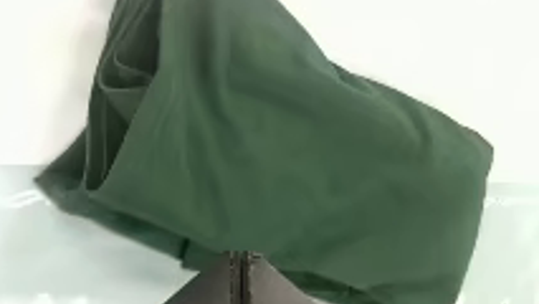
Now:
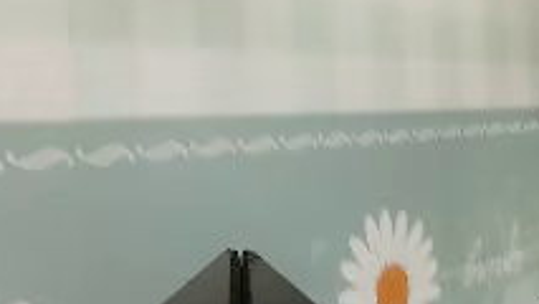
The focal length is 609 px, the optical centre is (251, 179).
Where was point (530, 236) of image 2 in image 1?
out of view
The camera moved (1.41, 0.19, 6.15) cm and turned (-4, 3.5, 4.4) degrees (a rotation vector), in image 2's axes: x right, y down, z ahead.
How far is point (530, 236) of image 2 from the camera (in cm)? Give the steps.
Same point in image 1: out of view, so can't triangulate
Depth ≈ 57.1 cm
